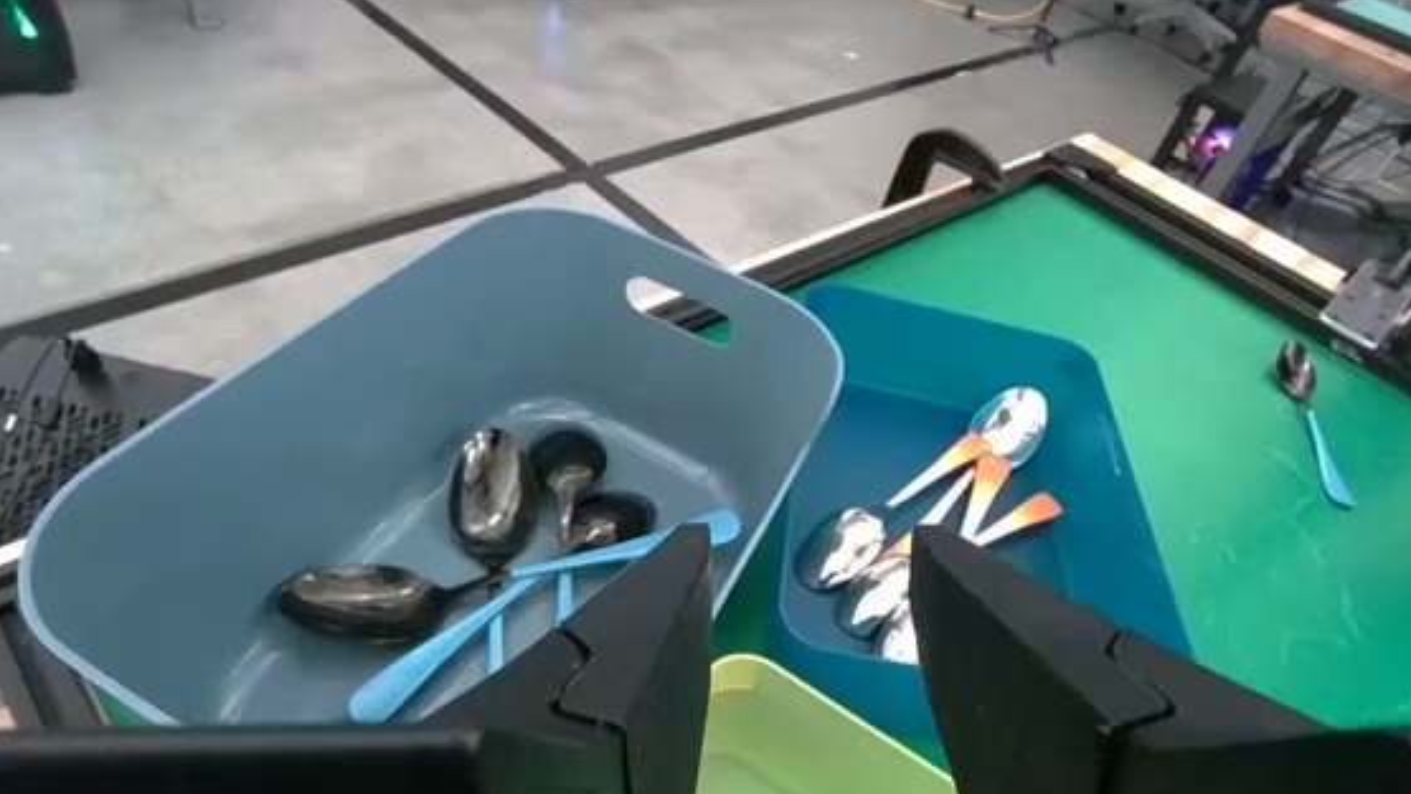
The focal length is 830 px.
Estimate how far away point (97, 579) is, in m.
0.24
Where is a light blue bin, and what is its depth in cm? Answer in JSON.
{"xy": [280, 483], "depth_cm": 31.3}
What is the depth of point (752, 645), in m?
0.38
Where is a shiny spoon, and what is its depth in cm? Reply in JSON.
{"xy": [567, 452], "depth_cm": 41.6}
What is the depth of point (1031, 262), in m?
0.71
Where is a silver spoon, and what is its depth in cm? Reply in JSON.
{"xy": [843, 541], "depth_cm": 43.2}
